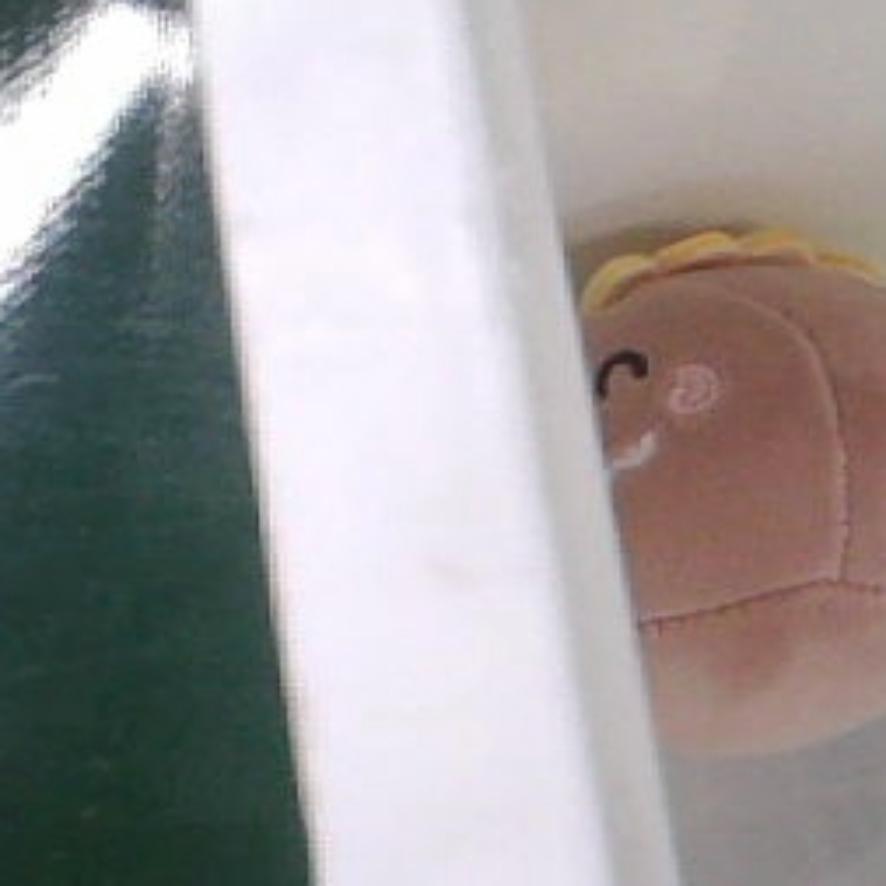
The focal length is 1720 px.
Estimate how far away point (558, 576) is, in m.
0.097
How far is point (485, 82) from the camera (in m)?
0.105
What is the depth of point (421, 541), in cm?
9.7
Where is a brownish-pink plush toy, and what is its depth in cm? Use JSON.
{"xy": [817, 450], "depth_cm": 23.4}
